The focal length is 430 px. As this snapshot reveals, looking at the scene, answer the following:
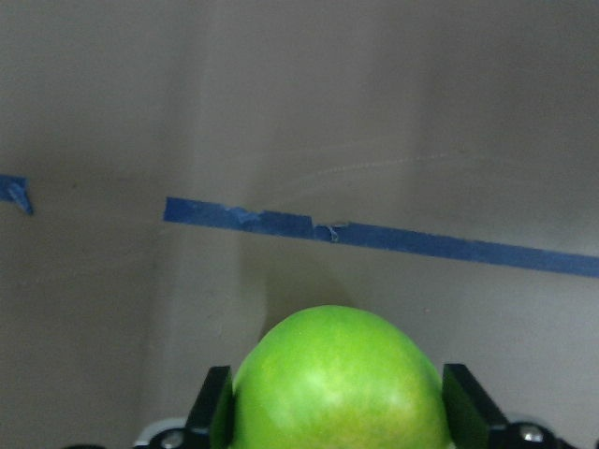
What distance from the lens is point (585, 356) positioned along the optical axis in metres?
0.214

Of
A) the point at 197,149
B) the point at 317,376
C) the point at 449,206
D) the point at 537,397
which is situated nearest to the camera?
the point at 317,376

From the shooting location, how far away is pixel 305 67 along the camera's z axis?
6.62 inches

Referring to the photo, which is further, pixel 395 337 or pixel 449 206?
pixel 449 206

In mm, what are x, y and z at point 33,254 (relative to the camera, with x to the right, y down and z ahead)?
(-103, 11, 166)

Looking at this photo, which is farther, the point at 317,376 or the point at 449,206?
the point at 449,206

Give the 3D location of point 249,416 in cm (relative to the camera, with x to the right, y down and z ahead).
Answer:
(-1.8, 6.4, 14.7)

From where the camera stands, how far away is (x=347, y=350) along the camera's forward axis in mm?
151

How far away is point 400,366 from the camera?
0.150 m

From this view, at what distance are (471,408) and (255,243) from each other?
98mm

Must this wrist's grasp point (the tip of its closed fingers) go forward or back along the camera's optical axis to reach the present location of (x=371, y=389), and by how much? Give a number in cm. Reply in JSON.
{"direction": "back", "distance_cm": 1.8}

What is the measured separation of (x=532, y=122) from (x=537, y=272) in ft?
0.225

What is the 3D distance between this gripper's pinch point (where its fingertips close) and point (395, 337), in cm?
2.8

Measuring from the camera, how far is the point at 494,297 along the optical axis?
7.88 inches

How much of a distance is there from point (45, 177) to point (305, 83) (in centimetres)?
10.4

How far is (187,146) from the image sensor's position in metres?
0.167

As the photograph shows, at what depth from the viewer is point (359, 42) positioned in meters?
0.169

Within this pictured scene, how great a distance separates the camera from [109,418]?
0.602ft

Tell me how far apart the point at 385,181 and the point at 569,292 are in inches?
4.24

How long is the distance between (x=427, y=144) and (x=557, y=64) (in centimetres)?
6.6

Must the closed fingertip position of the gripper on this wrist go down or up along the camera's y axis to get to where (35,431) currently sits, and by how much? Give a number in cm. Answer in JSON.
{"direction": "down", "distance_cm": 2.8}

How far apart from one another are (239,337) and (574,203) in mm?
162

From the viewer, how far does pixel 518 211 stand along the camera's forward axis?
0.194 metres

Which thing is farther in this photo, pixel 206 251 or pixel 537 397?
pixel 537 397

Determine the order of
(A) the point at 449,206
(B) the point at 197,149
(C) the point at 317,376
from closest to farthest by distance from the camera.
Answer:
(C) the point at 317,376 → (B) the point at 197,149 → (A) the point at 449,206

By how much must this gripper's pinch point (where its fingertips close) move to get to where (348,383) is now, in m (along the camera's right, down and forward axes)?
(0.003, -0.006, -0.018)

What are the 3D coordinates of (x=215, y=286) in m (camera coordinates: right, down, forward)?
(-0.036, 0.025, 0.180)
